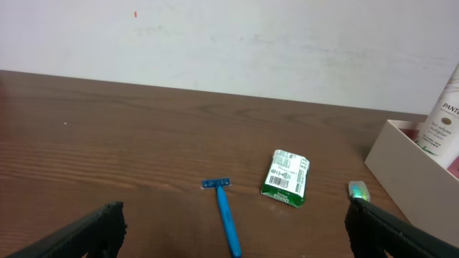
(1) Could you estimate how far the white bottle is from the fingertips of the gripper? Tell me briefly.
Solution: Close to 0.344 m.
